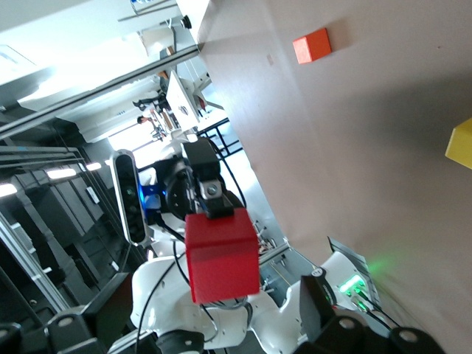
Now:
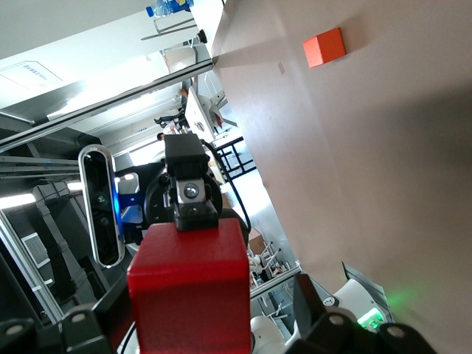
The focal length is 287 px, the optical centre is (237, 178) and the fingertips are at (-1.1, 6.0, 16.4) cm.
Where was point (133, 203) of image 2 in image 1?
[152, 193]
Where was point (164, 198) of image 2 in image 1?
[188, 193]
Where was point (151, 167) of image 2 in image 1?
[165, 164]
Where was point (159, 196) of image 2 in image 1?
[178, 188]
